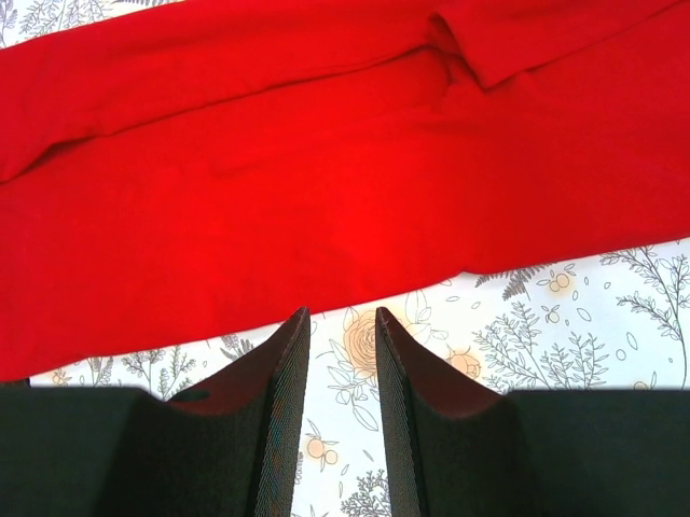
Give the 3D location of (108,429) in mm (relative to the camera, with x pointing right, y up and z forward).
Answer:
(-18, -13, 32)

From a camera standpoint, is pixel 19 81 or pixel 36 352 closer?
pixel 36 352

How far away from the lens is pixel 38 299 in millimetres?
293

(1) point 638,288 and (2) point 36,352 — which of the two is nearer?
(1) point 638,288

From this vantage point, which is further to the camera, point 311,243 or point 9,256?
point 9,256

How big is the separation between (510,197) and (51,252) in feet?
1.041

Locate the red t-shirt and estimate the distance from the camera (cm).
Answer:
[323, 183], 28.3 cm

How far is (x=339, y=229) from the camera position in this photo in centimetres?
27.6

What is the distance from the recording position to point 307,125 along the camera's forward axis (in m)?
0.293

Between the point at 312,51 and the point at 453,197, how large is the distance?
14.9 cm

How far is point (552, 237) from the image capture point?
26.3 cm

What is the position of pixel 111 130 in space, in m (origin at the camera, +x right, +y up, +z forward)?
(-0.172, 0.097, 0.309)

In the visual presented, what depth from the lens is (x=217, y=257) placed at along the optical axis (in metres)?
0.288

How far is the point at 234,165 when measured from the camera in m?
0.294

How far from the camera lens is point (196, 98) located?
304 millimetres

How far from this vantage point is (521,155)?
0.271 meters

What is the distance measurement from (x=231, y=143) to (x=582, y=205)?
0.236 meters

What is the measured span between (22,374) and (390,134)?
299 millimetres
